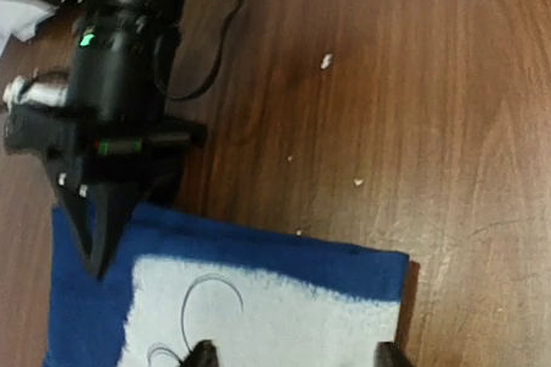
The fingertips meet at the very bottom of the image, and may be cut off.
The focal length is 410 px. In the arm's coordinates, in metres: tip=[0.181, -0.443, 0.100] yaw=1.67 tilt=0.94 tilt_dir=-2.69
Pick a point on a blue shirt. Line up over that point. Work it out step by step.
Blue shirt: at (257, 258)
Spot straight below the gripper: (383, 344)
Gap right in the image ≈ -0.053 m
Gap up in the image ≈ 0.041 m
Image right, in the arm's axes = (cos(yaw), sin(yaw)) = (cos(1.67), sin(1.67)) = (-0.099, 0.995)
Image up, in the arm's axes = (-sin(yaw), cos(yaw)) = (-0.995, -0.099)
Move = gap right * image right + gap up * image up = -0.053 * (-0.099, 0.995) + 0.041 * (-0.995, -0.099) = (-0.036, -0.057) m
Target = tip + move = (0.181, -0.443) + (-0.036, -0.057) = (0.145, -0.500) m
Length of the move = sqrt((-0.036)^2 + (-0.057)^2) = 0.067 m
Lined up before moving (within 0.02 m)? 0.067 >= 0.02, so no
